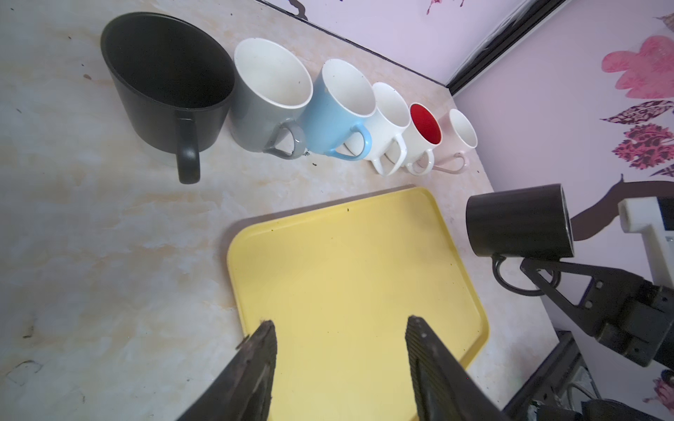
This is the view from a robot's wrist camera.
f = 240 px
Question: Which is the more faraway one, the surface at [462, 75] or the surface at [143, 304]?
Answer: The surface at [462, 75].

Question: In the actual world, the surface at [211, 364] is how far from the surface at [222, 121]?
Answer: 20.4 centimetres.

Question: What's the depth of the surface at [211, 364] in this frame?
Answer: 20.6 centimetres.

